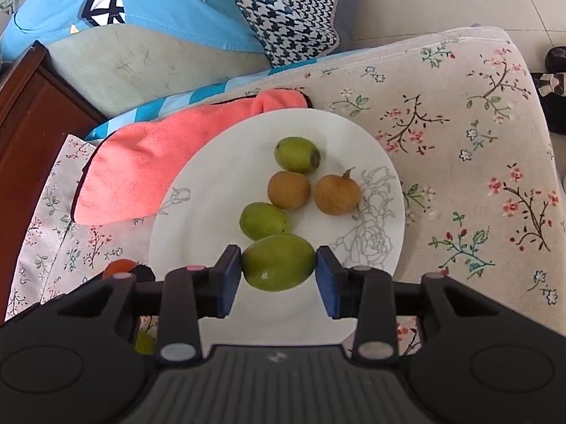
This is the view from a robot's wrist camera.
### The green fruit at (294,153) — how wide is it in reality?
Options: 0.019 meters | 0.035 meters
0.035 meters

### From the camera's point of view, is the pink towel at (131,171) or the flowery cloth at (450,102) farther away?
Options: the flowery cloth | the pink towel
the pink towel

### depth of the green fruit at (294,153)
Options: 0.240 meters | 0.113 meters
0.240 meters

